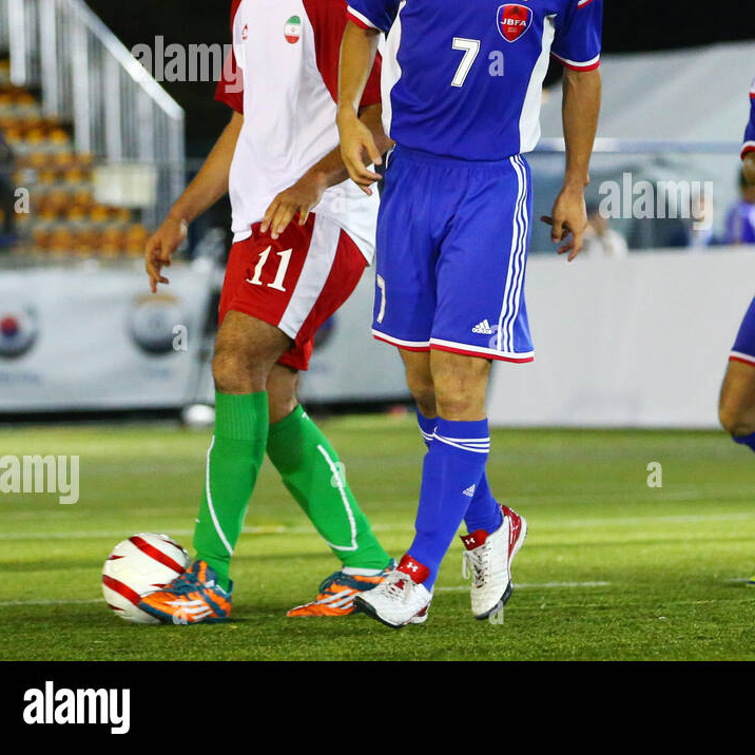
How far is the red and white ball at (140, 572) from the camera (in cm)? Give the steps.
Edges: (163, 534), (122, 619)
Physical size ~ 30.2 cm
Apparent size = sqrt((163 - 122)**2 + (619 - 534)**2) = 94 px
Focal length ~ 2180 px
Distance = focal length * physical size / apparent size = 2180 * 30.2 / 94 = 700.4 cm
